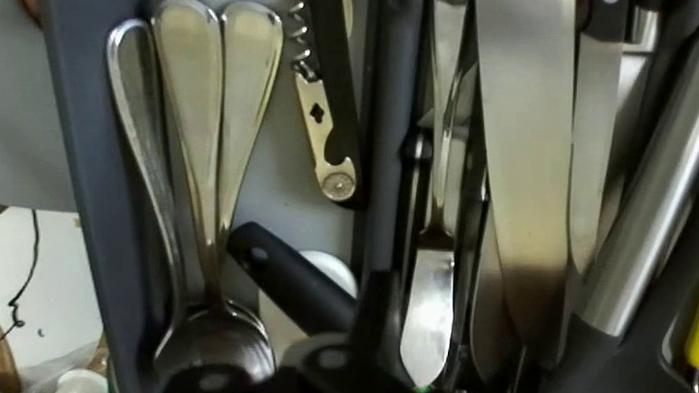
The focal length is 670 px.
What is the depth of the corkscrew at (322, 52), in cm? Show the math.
Actual size ≈ 2.3 cm
Edge pixels: (293, 55), (348, 51)
Apparent size = √((348 − 293)² + (55 − 51)²) = 55 px
Distance = focal length × actual size / apparent size = 670 × 2.3 / 55 = 28.0 cm
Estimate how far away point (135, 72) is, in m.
0.262
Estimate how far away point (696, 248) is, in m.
0.286
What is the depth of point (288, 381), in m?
0.116
